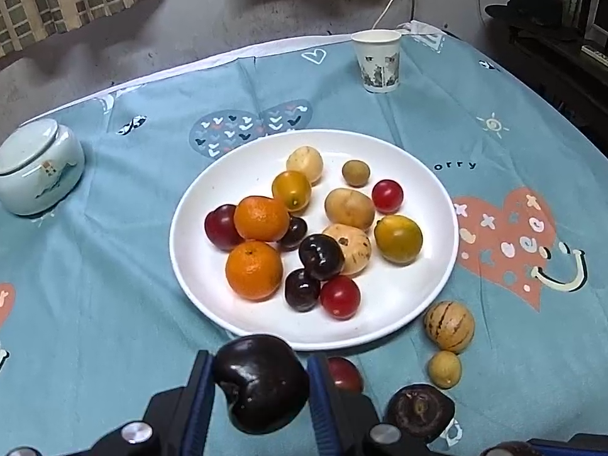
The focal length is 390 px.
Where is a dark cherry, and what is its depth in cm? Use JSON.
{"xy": [260, 393], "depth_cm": 10.8}
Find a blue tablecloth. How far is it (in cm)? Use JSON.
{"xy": [83, 272], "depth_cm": 36.8}
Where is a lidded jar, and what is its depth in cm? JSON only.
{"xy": [38, 168], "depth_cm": 40.6}
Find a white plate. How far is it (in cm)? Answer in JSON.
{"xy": [422, 296], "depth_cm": 27.9}
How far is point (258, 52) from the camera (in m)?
0.613
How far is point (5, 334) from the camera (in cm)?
33.2
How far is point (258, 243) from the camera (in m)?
0.307
